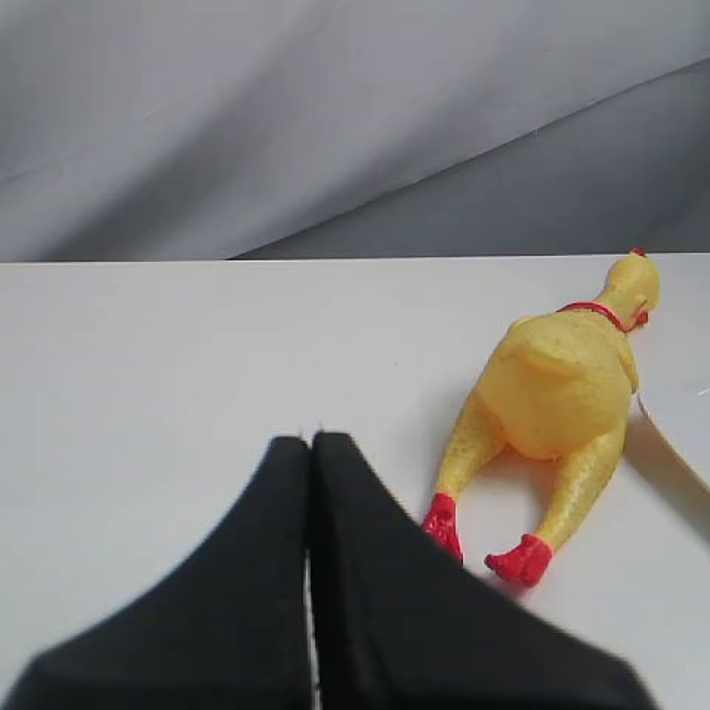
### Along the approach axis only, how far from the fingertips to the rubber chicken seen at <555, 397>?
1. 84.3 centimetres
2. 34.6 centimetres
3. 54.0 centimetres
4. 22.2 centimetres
4.

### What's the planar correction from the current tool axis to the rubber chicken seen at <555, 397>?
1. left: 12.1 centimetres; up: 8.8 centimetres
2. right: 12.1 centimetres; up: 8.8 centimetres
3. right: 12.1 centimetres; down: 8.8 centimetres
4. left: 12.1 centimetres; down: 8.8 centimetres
3.

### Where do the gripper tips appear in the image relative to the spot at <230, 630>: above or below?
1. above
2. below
1.

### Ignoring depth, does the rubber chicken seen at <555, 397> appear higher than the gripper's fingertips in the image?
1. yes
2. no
1.

